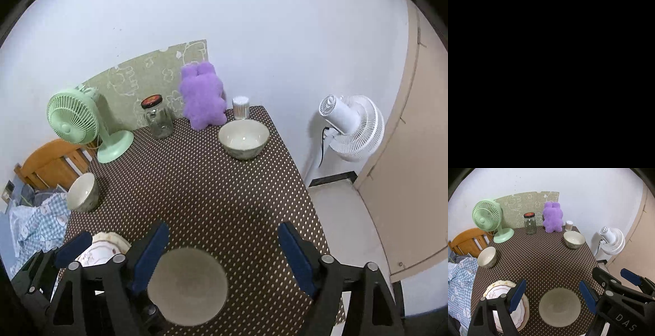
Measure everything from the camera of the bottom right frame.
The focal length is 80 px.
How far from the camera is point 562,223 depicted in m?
0.51

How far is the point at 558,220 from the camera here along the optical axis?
48.6cm

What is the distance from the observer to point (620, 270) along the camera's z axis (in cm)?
92.6

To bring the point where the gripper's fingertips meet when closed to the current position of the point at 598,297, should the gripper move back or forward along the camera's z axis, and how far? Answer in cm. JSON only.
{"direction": "back", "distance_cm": 6.6}

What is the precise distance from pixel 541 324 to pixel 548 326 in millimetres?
24

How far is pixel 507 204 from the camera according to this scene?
0.40 metres

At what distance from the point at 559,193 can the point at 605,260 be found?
1372 millimetres

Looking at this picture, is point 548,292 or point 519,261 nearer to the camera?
point 548,292

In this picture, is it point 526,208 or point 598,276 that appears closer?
point 598,276

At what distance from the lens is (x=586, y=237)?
0.78m

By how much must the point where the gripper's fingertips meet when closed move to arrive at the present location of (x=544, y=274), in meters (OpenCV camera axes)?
(-0.033, 0.035, 0.213)

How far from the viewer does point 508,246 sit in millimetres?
437

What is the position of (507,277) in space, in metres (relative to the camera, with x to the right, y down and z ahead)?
(-0.206, 0.089, 0.316)

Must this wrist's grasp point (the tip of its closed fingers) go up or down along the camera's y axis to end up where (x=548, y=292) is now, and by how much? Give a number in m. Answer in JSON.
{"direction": "down", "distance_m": 0.069}

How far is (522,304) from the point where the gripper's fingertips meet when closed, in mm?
165

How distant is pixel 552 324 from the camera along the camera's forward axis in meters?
0.16

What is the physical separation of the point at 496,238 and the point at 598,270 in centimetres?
61.2

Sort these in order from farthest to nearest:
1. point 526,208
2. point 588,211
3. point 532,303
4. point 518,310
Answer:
1. point 588,211
2. point 526,208
3. point 532,303
4. point 518,310

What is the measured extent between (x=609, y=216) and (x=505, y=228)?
96.9 centimetres

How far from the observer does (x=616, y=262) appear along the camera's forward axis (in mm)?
1002

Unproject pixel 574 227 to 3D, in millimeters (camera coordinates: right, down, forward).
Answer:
(192, -263, 625)

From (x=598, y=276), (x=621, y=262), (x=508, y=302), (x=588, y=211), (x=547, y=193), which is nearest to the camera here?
(x=508, y=302)

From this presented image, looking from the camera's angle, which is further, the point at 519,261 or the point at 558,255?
the point at 558,255

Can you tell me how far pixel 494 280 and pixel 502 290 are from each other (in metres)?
0.11

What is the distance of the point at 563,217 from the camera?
57.4 centimetres

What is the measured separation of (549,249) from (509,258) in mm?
226

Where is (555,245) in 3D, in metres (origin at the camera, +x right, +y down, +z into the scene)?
(0.020, -0.075, 0.462)
